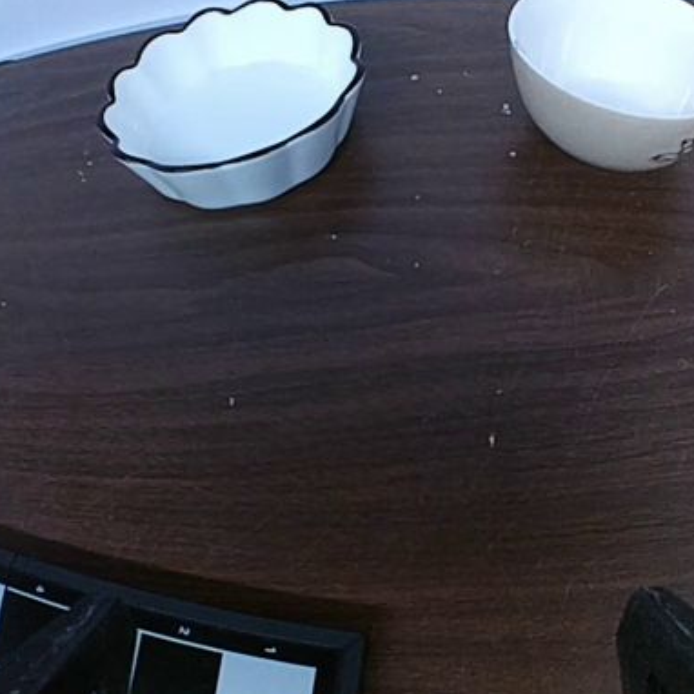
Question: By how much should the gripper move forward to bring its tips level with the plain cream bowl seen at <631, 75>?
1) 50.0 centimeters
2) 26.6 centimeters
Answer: 2

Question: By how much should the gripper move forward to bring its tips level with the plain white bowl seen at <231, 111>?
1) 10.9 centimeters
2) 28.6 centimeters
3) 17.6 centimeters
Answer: 2

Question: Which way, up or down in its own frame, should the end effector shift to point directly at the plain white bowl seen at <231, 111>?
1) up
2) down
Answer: 1

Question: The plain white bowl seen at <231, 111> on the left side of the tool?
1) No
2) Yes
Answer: 2

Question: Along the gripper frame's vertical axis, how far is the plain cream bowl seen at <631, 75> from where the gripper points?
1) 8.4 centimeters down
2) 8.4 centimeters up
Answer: 2

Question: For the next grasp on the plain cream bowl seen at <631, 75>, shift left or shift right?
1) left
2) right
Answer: 2

